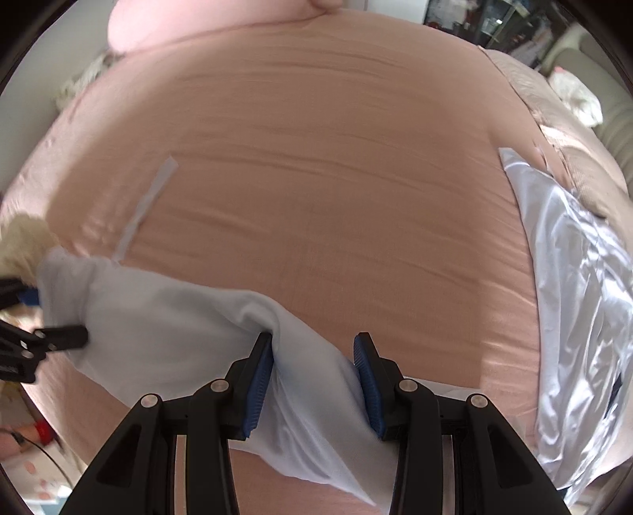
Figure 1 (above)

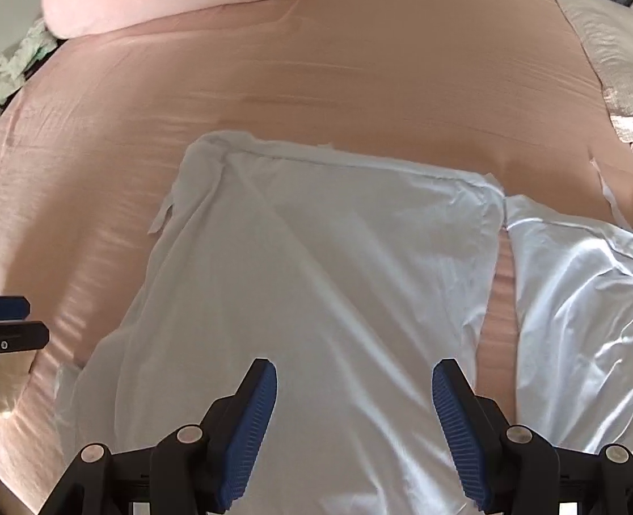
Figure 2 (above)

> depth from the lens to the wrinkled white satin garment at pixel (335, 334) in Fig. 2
Maybe 0.284 m.
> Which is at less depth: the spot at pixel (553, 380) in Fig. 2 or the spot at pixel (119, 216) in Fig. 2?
The spot at pixel (553, 380) in Fig. 2, by the look of it.
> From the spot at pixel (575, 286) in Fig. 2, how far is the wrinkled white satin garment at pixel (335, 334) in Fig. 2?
About 0.226 m apart.
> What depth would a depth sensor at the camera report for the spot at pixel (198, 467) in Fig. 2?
About 0.066 m.
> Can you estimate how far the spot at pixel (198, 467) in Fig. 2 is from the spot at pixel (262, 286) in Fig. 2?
Just about 0.249 m.
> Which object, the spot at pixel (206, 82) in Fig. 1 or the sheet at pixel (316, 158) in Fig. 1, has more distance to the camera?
The spot at pixel (206, 82) in Fig. 1, I'd say.
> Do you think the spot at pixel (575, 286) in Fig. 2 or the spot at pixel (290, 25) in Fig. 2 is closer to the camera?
The nearer one is the spot at pixel (575, 286) in Fig. 2.
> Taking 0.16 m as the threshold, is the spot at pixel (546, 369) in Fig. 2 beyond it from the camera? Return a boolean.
true
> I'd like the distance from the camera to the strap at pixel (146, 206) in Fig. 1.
Around 0.201 m.
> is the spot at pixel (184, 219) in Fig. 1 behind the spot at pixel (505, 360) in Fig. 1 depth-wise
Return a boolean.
true
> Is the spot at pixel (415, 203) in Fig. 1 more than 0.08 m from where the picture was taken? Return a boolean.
true
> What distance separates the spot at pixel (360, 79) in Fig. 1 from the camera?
I'd estimate 0.262 m.
